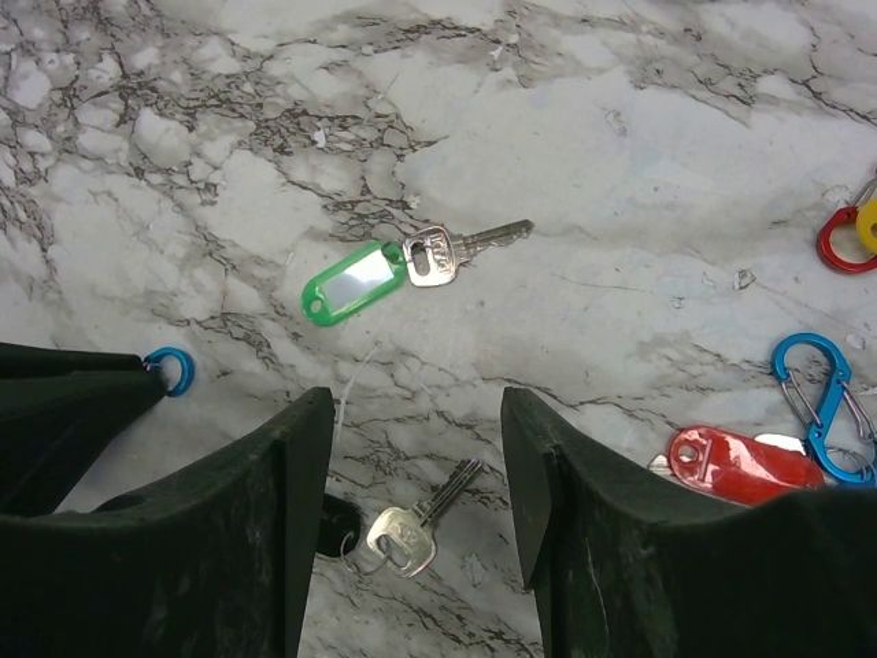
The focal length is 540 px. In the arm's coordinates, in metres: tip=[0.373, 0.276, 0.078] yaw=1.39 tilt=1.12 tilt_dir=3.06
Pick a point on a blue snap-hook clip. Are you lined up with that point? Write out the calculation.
Blue snap-hook clip: at (822, 398)
Spot straight below the gripper: (453, 414)
Error right in the picture ≈ 0.128 m
Error up in the picture ≈ 0.001 m
Picture right, in the arm's axes = (cos(yaw), sin(yaw)) = (cos(1.39), sin(1.39)) = (0.180, 0.984)
Picture up, in the arm's axes = (-sin(yaw), cos(yaw)) = (-0.984, 0.180)
Move = error right × picture right + error up × picture up = 0.128 × (0.180, 0.984) + 0.001 × (-0.984, 0.180) = (0.022, 0.126) m
Target = tip + move = (0.373, 0.276) + (0.022, 0.126) = (0.395, 0.402) m
Distance to move = √(0.022² + 0.126²) = 0.128 m
Lined up (within 0.02 m)? 0.128 ≥ 0.02, so no
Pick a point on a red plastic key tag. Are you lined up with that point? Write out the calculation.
Red plastic key tag: at (740, 464)
Spot straight below the gripper: (453, 414)
Error right in the picture ≈ 0.099 m
Error up in the picture ≈ -0.020 m
Picture right, in the arm's axes = (cos(yaw), sin(yaw)) = (cos(1.39), sin(1.39)) = (0.180, 0.984)
Picture up, in the arm's axes = (-sin(yaw), cos(yaw)) = (-0.984, 0.180)
Move = error right × picture right + error up × picture up = 0.099 × (0.180, 0.984) + (-0.020) × (-0.984, 0.180) = (0.037, 0.094) m
Target = tip + move = (0.373, 0.276) + (0.037, 0.094) = (0.410, 0.370) m
Distance to move = √(0.037² + 0.094²) = 0.101 m
Lined up (within 0.02 m)? 0.101 ≥ 0.02, so no
